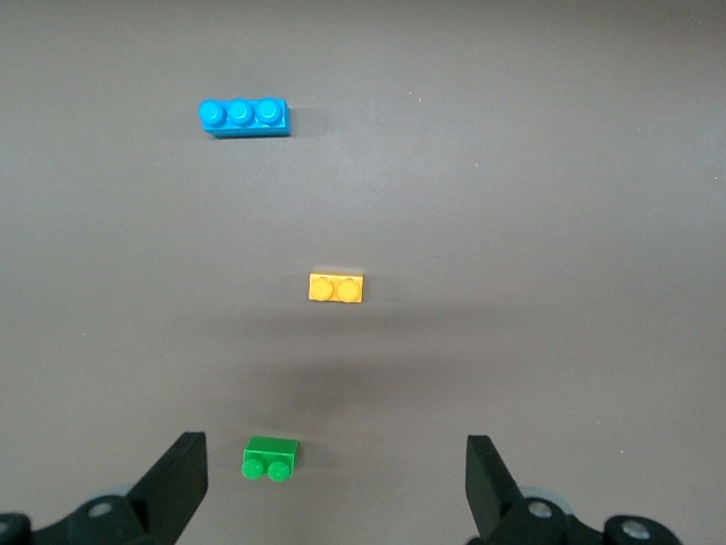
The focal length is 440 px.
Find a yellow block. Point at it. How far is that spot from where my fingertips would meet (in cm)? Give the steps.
Where the fingertips would meet: at (338, 443), depth ≈ 16.4 cm
Yellow block: at (344, 288), depth ≈ 52.0 cm
Forward = object depth - fingertip depth = 52.0 - 16.4 = 35.6 cm
Right of the fingertips ≈ -1.6 cm
Down from the fingertips ≈ -4.9 cm
Distance = sqrt(forward^2 + right^2 + down^2) = sqrt(35.6^2 + (-1.6)^2 + (-4.9)^2) = 36.0 cm
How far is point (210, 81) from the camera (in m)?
0.52
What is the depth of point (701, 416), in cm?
58.8
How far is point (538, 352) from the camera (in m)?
0.57
